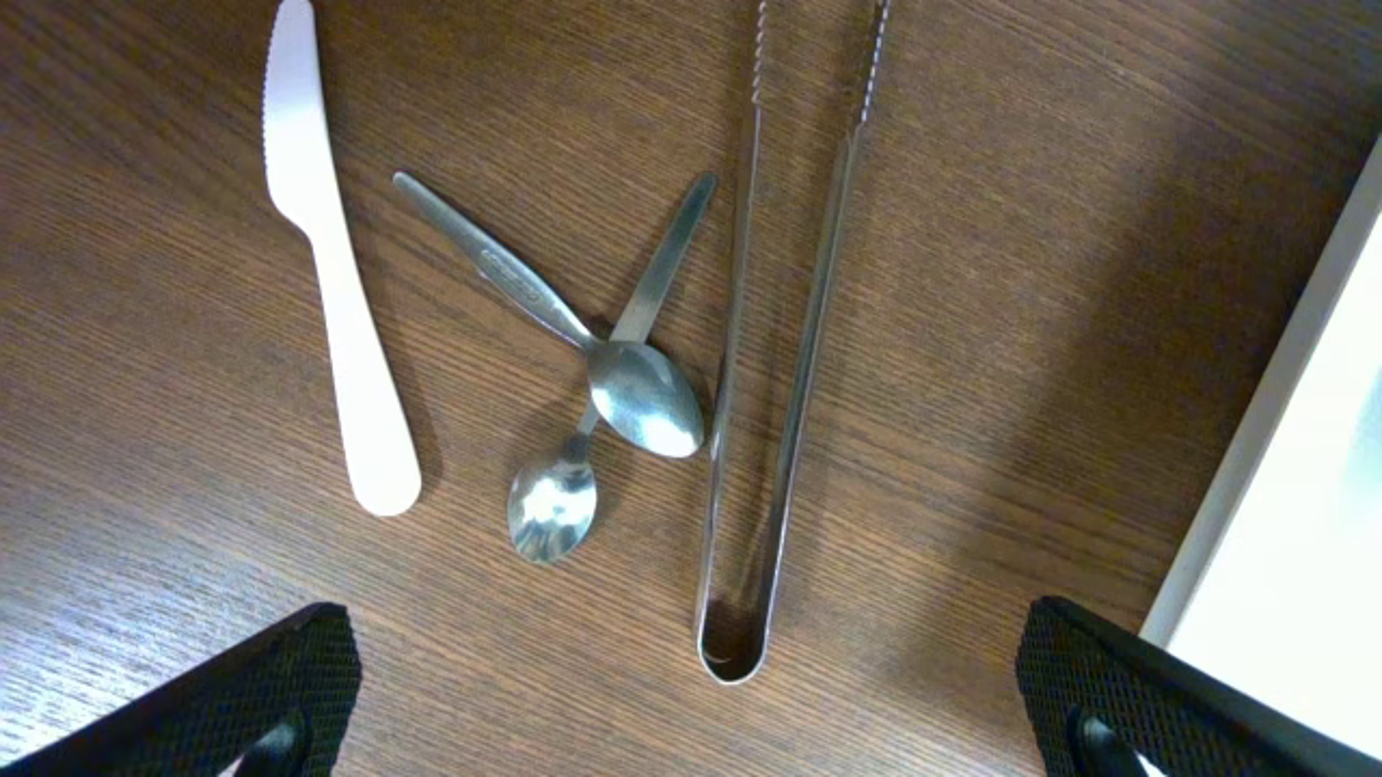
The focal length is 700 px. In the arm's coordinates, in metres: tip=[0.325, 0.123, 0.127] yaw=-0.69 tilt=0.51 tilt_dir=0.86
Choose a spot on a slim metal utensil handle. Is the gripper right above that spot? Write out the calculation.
Slim metal utensil handle: at (730, 670)
Going straight down, the gripper lands at: (682, 515)
Offset right in the image ≈ 0.017 m
Offset up in the image ≈ -0.050 m
Image right, in the arm's axes = (cos(yaw), sin(yaw)) = (cos(-0.69), sin(-0.69)) = (0.771, -0.637)
Image up, in the arm's axes = (-sin(yaw), cos(yaw)) = (0.637, 0.771)
Move = offset right × image right + offset up × image up = 0.017 × (0.771, -0.637) + (-0.050) × (0.637, 0.771) = (-0.019, -0.049) m
New position = tip + move = (0.325, 0.123) + (-0.019, -0.049) = (0.306, 0.074) m
Length of the move = √((-0.019)² + (-0.049)²) = 0.053 m
Lined up (within 0.02 m)? 0.053 ≥ 0.02, so no
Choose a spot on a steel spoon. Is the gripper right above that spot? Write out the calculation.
Steel spoon: at (640, 389)
Going straight down, the gripper lands at: (682, 515)
Offset right in the image ≈ -0.015 m
Offset up in the image ≈ 0.041 m
Image right, in the arm's axes = (cos(yaw), sin(yaw)) = (cos(-0.69), sin(-0.69)) = (0.771, -0.637)
Image up, in the arm's axes = (-sin(yaw), cos(yaw)) = (0.637, 0.771)
Move = offset right × image right + offset up × image up = -0.015 × (0.771, -0.637) + 0.041 × (0.637, 0.771) = (0.015, 0.041) m
New position = tip + move = (0.325, 0.123) + (0.015, 0.041) = (0.340, 0.164) m
Length of the move = √(0.015² + 0.041²) = 0.044 m
Lined up (within 0.02 m)? 0.044 ≥ 0.02, so no
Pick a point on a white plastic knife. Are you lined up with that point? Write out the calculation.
White plastic knife: at (381, 456)
Going straight down, the gripper lands at: (682, 515)
Offset right in the image ≈ -0.097 m
Offset up in the image ≈ 0.019 m
Image right, in the arm's axes = (cos(yaw), sin(yaw)) = (cos(-0.69), sin(-0.69)) = (0.771, -0.637)
Image up, in the arm's axes = (-sin(yaw), cos(yaw)) = (0.637, 0.771)
Move = offset right × image right + offset up × image up = -0.097 × (0.771, -0.637) + 0.019 × (0.637, 0.771) = (-0.063, 0.076) m
New position = tip + move = (0.325, 0.123) + (-0.063, 0.076) = (0.262, 0.199) m
Length of the move = √((-0.063)² + 0.076²) = 0.099 m
Lined up (within 0.02 m)? 0.099 ≥ 0.02, so no
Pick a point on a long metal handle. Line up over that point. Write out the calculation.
Long metal handle: at (502, 266)
Going straight down, the gripper lands at: (682, 515)
Offset right in the image ≈ -0.060 m
Offset up in the image ≈ 0.081 m
Image right, in the arm's axes = (cos(yaw), sin(yaw)) = (cos(-0.69), sin(-0.69)) = (0.771, -0.637)
Image up, in the arm's axes = (-sin(yaw), cos(yaw)) = (0.637, 0.771)
Move = offset right × image right + offset up × image up = -0.060 × (0.771, -0.637) + 0.081 × (0.637, 0.771) = (0.005, 0.101) m
New position = tip + move = (0.325, 0.123) + (0.005, 0.101) = (0.330, 0.224) m
Length of the move = √(0.005² + 0.101²) = 0.101 m
Already lined up (within 0.02 m)? 0.101 ≥ 0.02, so no
